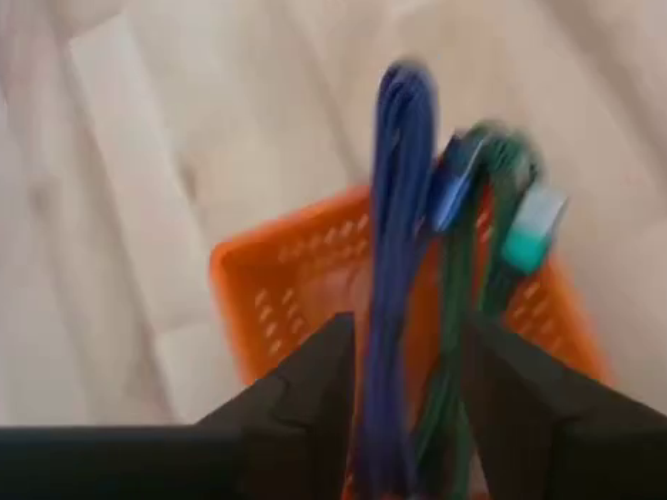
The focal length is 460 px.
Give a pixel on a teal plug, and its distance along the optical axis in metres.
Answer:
(535,228), 0.134 metres

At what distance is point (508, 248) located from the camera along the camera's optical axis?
13.8cm

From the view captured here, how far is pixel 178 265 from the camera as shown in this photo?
0.258 meters

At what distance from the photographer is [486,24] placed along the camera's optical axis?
23.5cm

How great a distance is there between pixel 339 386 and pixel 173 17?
0.900 ft

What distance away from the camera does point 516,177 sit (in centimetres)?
14.3

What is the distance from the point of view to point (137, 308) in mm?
261

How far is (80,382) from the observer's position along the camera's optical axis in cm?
26.4

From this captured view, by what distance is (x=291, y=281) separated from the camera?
0.206 meters

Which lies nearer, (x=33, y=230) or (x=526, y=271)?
(x=526, y=271)

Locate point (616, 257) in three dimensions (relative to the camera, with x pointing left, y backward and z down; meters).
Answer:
(-0.133, -0.208, 0.003)

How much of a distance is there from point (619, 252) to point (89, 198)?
11.21 inches

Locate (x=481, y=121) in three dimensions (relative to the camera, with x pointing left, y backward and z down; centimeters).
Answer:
(-7.5, -23.0, -6.5)

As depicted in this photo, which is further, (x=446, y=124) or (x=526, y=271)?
(x=446, y=124)

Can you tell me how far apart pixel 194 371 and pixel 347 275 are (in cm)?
9.9

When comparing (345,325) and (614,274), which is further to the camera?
(614,274)

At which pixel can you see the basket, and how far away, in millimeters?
(285,289), 199 millimeters

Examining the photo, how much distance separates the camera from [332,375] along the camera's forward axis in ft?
0.235

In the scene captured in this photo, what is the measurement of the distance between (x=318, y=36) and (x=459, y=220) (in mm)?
160
